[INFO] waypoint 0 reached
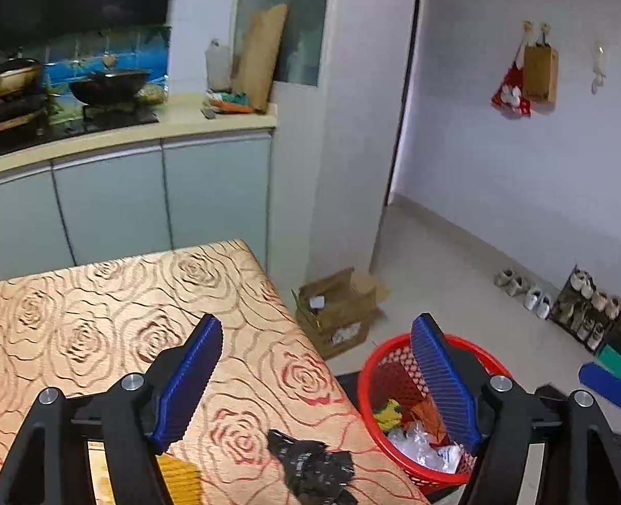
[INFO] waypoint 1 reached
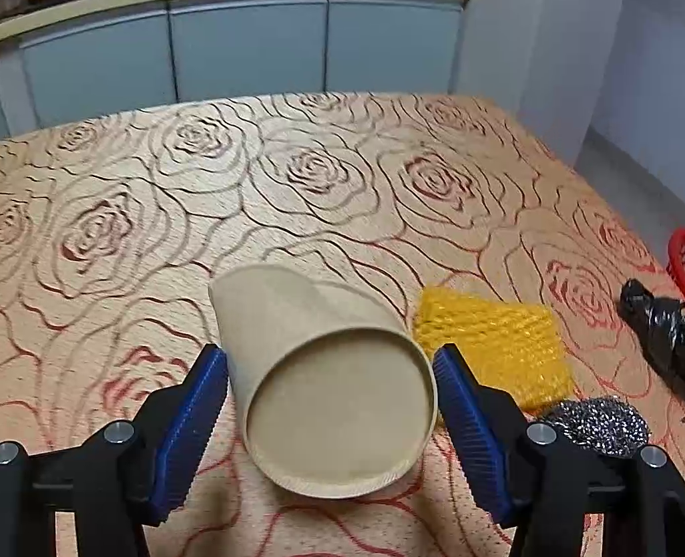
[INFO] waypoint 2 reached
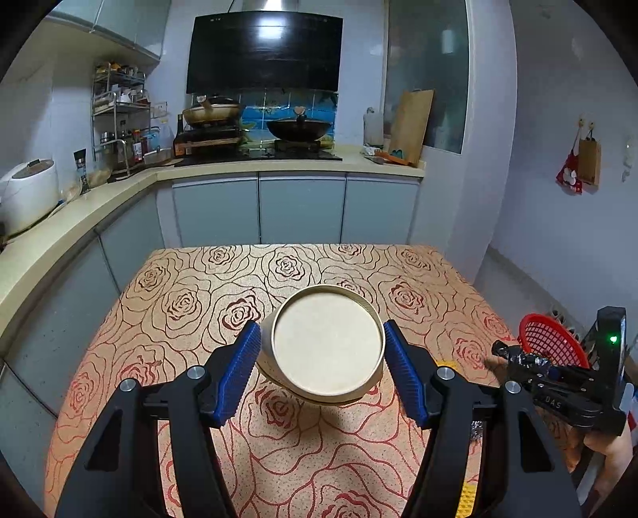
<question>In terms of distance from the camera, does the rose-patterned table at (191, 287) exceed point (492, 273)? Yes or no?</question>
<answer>No.</answer>
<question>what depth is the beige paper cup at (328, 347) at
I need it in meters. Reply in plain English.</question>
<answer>The beige paper cup at (328, 347) sits about 0.10 m away.</answer>
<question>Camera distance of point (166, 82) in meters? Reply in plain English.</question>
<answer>About 0.92 m from the camera.</answer>
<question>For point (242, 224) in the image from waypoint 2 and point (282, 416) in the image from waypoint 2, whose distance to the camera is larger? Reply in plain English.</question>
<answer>Point (242, 224) in the image from waypoint 2 is the farther one.</answer>
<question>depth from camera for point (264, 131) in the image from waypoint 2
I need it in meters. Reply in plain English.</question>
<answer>1.28 m from the camera.</answer>
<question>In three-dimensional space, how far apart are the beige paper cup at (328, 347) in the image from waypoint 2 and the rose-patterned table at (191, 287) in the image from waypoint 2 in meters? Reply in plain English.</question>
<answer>Around 0.34 m.</answer>
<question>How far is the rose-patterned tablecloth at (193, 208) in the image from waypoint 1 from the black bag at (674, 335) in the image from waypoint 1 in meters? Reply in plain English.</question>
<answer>Close to 0.32 m.</answer>
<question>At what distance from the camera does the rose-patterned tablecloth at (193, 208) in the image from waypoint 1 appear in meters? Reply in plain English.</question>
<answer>0.27 m from the camera.</answer>
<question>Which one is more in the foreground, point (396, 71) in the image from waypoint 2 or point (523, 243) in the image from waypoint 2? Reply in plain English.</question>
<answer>The nearer one is point (396, 71) in the image from waypoint 2.</answer>
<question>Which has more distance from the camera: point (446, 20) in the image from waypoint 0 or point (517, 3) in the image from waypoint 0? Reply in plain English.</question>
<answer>Point (446, 20) in the image from waypoint 0 is further.</answer>
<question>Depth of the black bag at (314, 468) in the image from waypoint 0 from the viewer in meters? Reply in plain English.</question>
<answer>Approximately 0.19 m.</answer>
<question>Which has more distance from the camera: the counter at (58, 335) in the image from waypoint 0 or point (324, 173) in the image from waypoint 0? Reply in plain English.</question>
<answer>That's point (324, 173) in the image from waypoint 0.</answer>
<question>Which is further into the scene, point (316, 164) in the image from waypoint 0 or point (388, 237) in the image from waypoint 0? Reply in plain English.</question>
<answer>The more distant is point (388, 237) in the image from waypoint 0.</answer>
